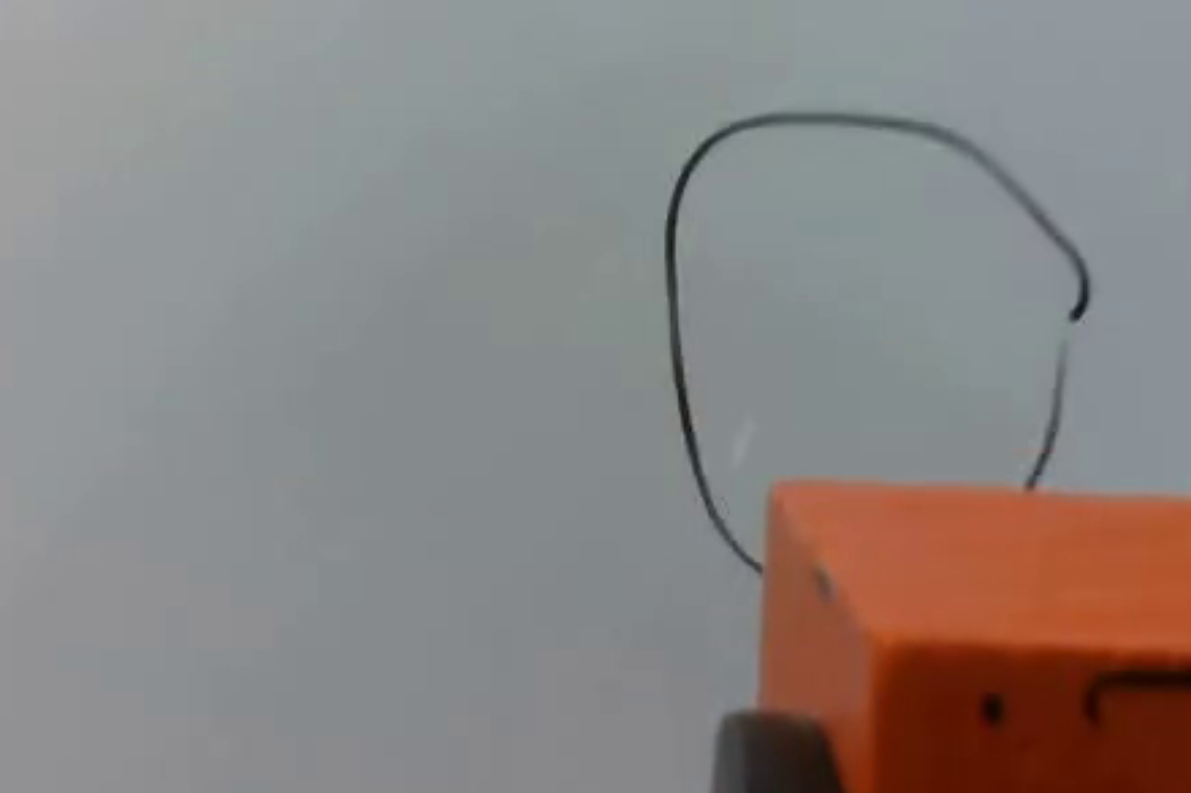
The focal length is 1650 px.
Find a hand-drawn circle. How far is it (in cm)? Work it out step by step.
Pixel: (874, 332)
Opposite edges: (673, 370), (1071, 243)
Apparent size = sqrt((1071 - 673)**2 + (370 - 243)**2) = 418 px
Actual size ~ 9.1 cm
Distance = focal length * actual size / apparent size = 1650 * 9.1 / 418 = 35.9 cm
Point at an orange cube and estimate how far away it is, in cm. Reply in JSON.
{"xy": [1105, 737], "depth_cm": 9.8}
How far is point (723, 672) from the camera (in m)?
0.327
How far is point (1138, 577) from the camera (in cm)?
11.8
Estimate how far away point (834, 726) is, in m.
0.109
